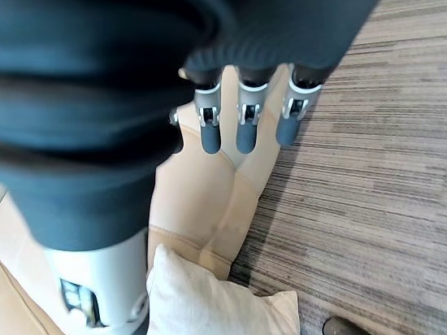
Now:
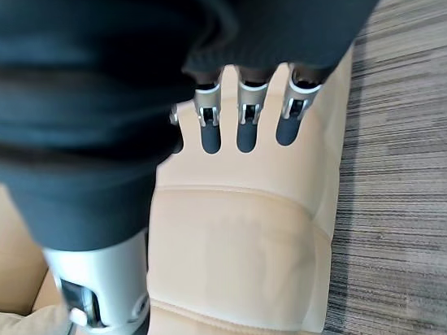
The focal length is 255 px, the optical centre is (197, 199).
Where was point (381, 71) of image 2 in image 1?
[349, 54]
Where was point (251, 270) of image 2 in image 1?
[161, 184]
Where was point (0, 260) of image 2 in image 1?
out of view
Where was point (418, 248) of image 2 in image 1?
[328, 212]
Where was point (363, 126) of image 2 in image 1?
[320, 103]
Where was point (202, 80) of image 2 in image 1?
on the gripper
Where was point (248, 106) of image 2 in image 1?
on the gripper
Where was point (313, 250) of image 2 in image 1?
[226, 187]
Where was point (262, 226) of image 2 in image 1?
hidden
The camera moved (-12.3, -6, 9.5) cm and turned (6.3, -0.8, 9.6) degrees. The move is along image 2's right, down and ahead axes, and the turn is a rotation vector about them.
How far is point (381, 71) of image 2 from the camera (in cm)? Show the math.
Match in image 1: (349, 54)
Lens distortion: small
With the camera's turn undone = (349, 54) rotated by (-6.3, 0.8, -9.6) degrees = (322, 66)
Parallax in x = 322 - 381 = -59 px
Pixels from centre = 322 - 197 = 125 px
Depth = (focal length * move right - pixels from centre * move ahead) / parallax = (255 * (-12.3) - 125 * 9.5) / (-59) = (-3136.5 - 1187.5) / (-59) = -4324 / (-59) = 73.3 cm
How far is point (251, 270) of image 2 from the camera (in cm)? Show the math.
Match in image 1: (161, 184)
Lens distortion: small
With the camera's turn undone = (161, 184) rotated by (-6.3, 0.8, -9.6) degrees = (165, 218)
Parallax in x = 165 - 251 = -86 px
Pixels from centre = 165 - 197 = -32 px
Depth = (focal length * move right - pixels from centre * move ahead) / parallax = (255 * (-12.3) - (-32) * 9.5) / (-86) = (-3136.5 - (-304)) / (-86) = -2832.5 / (-86) = 32.9 cm
